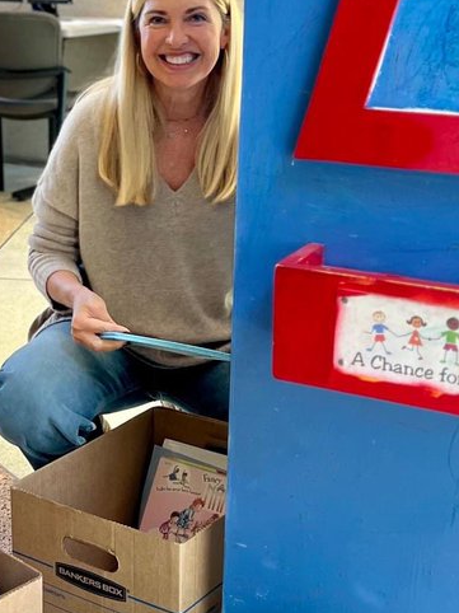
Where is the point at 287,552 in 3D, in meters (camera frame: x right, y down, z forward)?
(0.08, 0.32, 1.44)

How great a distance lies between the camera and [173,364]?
6.35 feet

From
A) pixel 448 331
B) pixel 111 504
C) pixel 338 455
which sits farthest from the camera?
pixel 111 504

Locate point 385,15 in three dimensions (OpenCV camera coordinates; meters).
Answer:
(0.17, -0.31, 1.16)

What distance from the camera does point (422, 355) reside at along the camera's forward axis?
1173 millimetres

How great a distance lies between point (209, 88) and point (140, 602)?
0.87 meters

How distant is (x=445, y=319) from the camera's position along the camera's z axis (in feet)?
3.79

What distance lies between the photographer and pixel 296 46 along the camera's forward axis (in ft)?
4.08

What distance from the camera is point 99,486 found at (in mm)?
1796

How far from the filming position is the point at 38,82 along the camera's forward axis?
463cm

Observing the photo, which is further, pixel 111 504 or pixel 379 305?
pixel 111 504

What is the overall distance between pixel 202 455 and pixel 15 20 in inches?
122

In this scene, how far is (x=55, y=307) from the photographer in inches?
79.6

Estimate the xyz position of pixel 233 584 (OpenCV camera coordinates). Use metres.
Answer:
(0.00, 0.38, 1.50)

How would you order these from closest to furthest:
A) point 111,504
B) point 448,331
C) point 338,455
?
point 448,331, point 338,455, point 111,504

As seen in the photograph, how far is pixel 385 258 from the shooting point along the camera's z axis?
1262 mm

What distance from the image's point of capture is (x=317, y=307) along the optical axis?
122 cm

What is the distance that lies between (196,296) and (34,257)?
0.33 m

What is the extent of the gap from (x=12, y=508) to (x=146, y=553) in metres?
0.26

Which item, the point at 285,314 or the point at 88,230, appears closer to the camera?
the point at 285,314

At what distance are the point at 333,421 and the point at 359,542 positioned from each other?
16 cm

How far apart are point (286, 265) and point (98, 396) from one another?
76 centimetres
